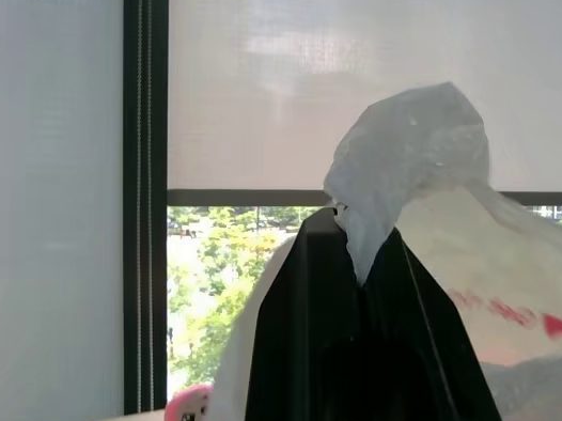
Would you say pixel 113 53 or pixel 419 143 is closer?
pixel 419 143

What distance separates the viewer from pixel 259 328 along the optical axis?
66mm

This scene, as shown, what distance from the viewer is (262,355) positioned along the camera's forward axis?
6.3 centimetres

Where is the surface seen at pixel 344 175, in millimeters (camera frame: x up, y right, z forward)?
(7, 12, 80)

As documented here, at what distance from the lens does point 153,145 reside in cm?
65.4

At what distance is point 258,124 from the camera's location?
713 mm

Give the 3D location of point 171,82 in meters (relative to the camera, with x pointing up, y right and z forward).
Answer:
(0.202, -0.172, 0.664)

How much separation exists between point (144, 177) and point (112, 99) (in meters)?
0.12

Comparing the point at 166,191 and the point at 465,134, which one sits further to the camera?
the point at 166,191

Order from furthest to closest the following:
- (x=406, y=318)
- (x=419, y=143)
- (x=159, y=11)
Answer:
(x=159, y=11), (x=419, y=143), (x=406, y=318)

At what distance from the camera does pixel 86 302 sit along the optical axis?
66.7 cm

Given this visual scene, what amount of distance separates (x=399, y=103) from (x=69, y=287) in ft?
2.17

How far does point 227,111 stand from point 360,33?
0.857ft

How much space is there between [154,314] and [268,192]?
0.28m

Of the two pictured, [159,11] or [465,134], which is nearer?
[465,134]

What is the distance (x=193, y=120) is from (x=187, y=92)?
0.04m

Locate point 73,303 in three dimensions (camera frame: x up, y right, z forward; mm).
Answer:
(-141, -313, 653)

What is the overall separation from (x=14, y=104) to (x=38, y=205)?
0.14m

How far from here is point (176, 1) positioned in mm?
638

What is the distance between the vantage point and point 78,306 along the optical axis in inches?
25.96

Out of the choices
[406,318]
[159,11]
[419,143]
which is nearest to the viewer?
[406,318]

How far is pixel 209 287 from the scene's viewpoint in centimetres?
75.7

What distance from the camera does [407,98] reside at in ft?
0.32
